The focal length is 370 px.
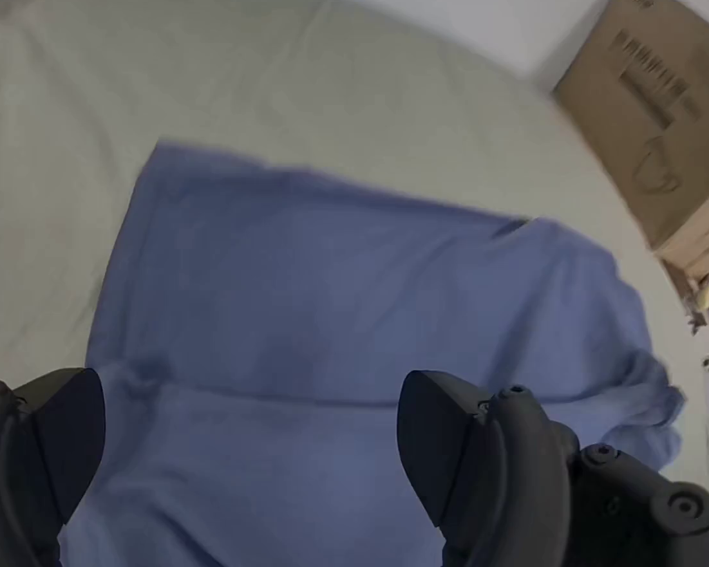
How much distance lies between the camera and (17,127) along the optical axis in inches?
7.28

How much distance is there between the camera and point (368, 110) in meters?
0.427

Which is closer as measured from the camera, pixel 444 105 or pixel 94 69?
pixel 94 69

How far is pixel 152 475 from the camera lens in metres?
0.160

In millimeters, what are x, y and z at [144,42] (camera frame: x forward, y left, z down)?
(304, 229, -275)

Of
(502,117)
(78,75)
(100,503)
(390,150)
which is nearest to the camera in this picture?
(100,503)

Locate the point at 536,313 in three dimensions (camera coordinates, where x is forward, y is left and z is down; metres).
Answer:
(0.378, -0.199, 0.039)

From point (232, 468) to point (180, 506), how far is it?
36 millimetres

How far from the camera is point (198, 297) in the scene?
8.53 inches

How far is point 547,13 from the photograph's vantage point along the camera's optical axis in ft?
2.485

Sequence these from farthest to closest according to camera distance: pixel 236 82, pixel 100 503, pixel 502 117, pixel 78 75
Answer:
1. pixel 502 117
2. pixel 236 82
3. pixel 78 75
4. pixel 100 503

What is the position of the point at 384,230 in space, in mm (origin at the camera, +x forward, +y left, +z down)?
(329, -28, -47)

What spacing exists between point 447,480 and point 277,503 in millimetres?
144

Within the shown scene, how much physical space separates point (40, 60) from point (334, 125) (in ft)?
1.092

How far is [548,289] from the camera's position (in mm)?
408

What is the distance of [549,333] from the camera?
375 millimetres

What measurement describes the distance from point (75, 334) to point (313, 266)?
0.558 ft

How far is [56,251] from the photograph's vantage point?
6.91 inches

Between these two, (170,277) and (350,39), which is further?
(350,39)

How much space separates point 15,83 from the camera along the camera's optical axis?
0.196m

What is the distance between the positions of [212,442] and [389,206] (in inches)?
10.05

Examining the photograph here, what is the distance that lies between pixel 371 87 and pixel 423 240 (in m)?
0.260

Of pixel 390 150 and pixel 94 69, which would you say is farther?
pixel 390 150
